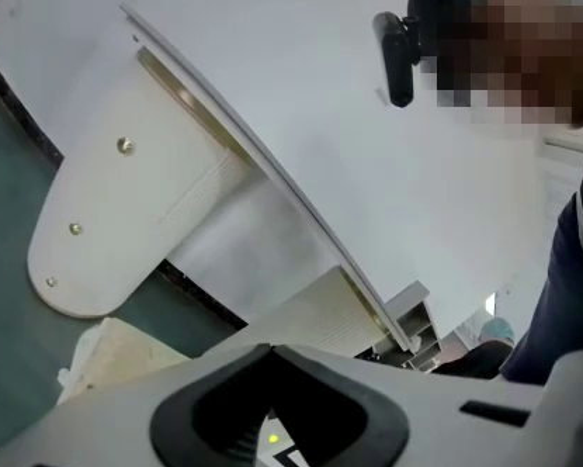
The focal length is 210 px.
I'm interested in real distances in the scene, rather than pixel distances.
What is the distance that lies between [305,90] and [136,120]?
0.651 metres

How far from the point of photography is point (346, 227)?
97.0cm

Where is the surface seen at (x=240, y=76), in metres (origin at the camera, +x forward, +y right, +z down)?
(0.666, -0.174, -0.578)

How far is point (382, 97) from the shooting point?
0.765 metres

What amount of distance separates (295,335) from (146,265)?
0.482 metres

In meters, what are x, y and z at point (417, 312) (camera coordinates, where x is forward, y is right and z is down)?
(1.283, 0.866, 0.528)

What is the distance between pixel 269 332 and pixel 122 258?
0.485 meters

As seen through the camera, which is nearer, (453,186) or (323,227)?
(323,227)

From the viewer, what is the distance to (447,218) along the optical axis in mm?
1037

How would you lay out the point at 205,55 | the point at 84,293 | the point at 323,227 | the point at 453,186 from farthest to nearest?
the point at 453,186 → the point at 205,55 → the point at 84,293 → the point at 323,227

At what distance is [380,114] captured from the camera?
31.16 inches

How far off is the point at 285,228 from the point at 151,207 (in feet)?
2.040

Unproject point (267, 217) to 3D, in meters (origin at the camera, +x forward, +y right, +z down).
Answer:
(0.897, -0.101, -0.070)

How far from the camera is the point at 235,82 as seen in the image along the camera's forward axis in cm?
67.0

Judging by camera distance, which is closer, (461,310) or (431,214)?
(431,214)

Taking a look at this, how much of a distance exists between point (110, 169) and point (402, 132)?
1.018 metres

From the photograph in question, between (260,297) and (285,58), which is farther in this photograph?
(260,297)

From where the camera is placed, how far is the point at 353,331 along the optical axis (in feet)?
1.824

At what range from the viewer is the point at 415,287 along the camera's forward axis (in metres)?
1.153

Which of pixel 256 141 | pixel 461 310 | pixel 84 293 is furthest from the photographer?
pixel 461 310

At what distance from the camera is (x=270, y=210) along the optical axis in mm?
887

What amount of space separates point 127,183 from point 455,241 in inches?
59.42

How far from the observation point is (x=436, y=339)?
1.302m
